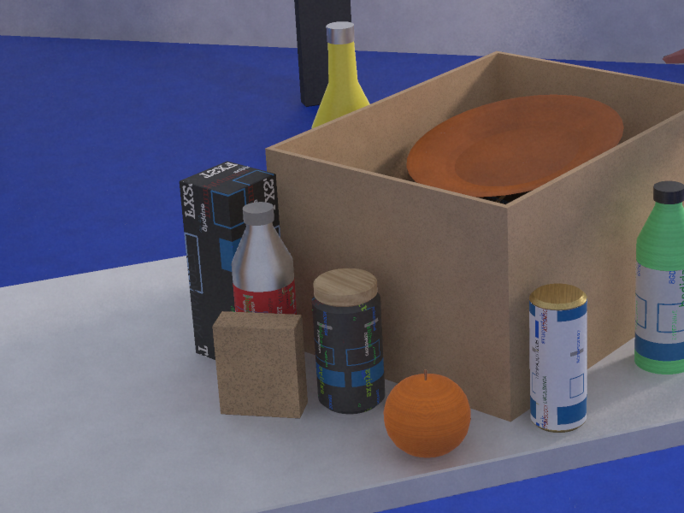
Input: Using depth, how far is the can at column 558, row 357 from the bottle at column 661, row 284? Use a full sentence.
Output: A string stretched from the can at column 558, row 357 to the bottle at column 661, row 284 would measure 0.16 m.
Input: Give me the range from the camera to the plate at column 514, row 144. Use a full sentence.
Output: Relative to the camera, the plate at column 514, row 144 sits at a depth of 1.82 m.
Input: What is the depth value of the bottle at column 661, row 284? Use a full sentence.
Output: Judging by eye, the bottle at column 661, row 284 is 1.64 m from the camera.
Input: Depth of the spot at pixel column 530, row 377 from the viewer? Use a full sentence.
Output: The spot at pixel column 530, row 377 is at a depth of 1.58 m.
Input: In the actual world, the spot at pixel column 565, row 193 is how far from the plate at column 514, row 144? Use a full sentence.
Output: The plate at column 514, row 144 lies at a distance from the spot at pixel column 565, row 193 of about 0.24 m.
